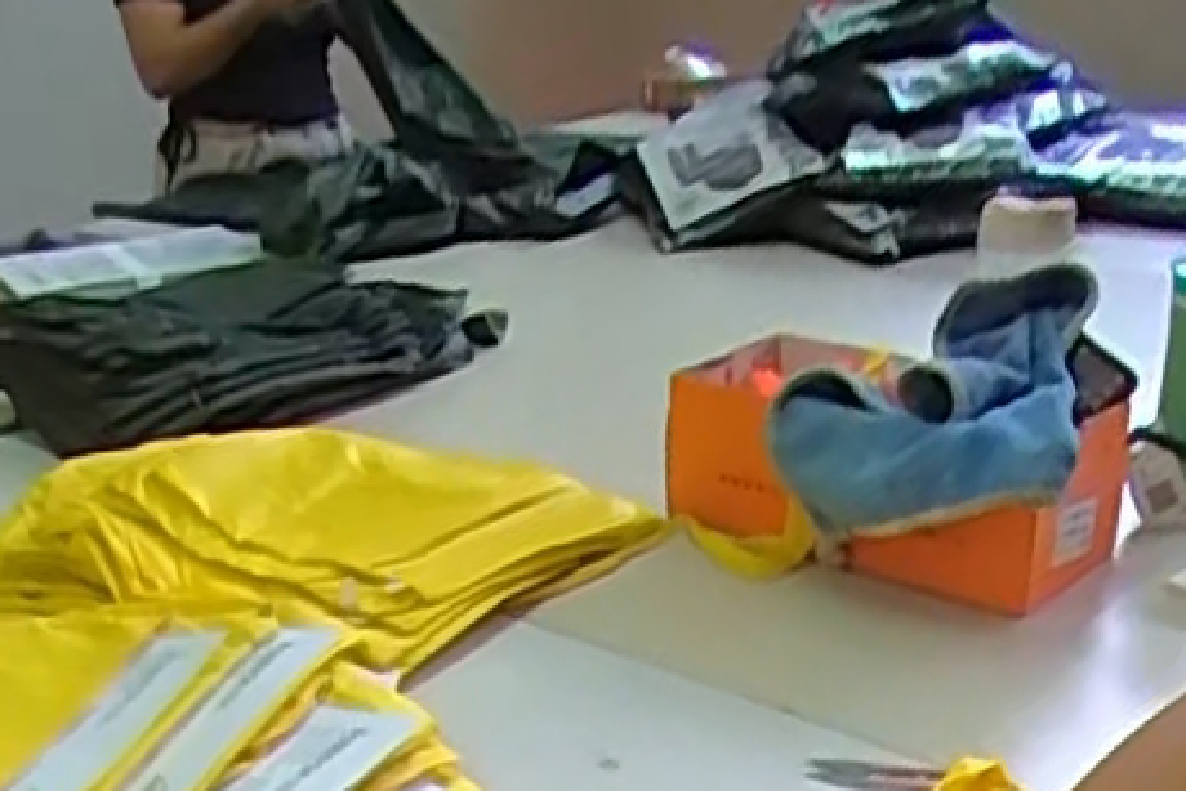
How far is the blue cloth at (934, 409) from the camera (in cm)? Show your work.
Endpoints: (767, 447), (1073, 375)
Real span ≈ 25.0 cm
Span in pixels = √((1073 - 767)² + (447 - 375)²) = 314 px
Focal length ≈ 1620 px
Distance = focal length × real span / span in pixels = 1620 × 25.0 / 314 = 129.0 cm
